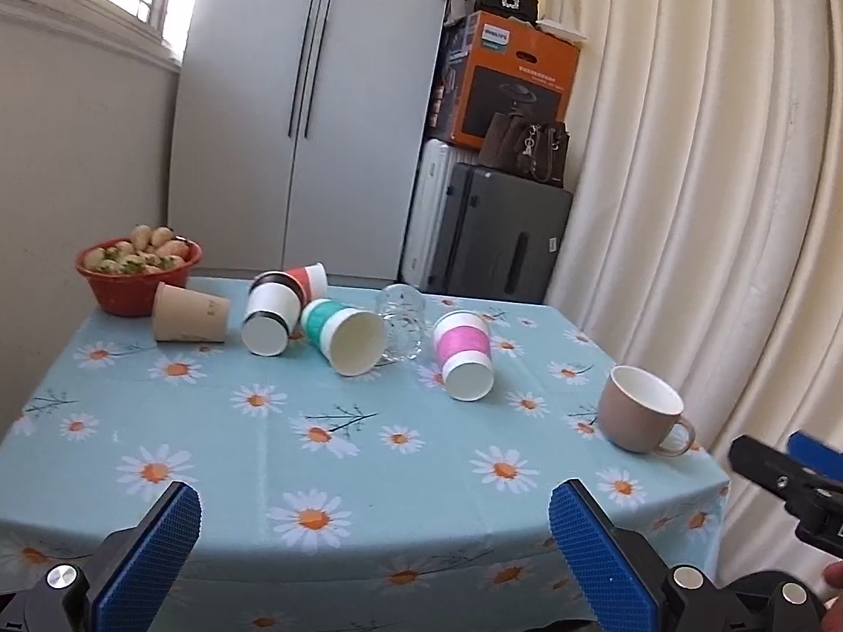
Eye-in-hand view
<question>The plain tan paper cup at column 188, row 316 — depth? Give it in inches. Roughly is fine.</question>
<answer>Looks like 18 inches.</answer>
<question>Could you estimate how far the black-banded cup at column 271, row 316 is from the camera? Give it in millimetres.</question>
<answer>Around 469 millimetres.</answer>
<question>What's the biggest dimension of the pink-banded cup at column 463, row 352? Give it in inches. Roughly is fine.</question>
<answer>Looks like 4 inches.</answer>
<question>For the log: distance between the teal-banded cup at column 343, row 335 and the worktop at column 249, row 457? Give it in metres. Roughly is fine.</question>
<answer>Looks like 0.17 metres.</answer>
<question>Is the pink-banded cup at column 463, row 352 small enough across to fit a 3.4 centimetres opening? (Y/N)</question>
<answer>N.</answer>
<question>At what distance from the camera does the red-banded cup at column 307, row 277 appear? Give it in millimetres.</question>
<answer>About 565 millimetres.</answer>
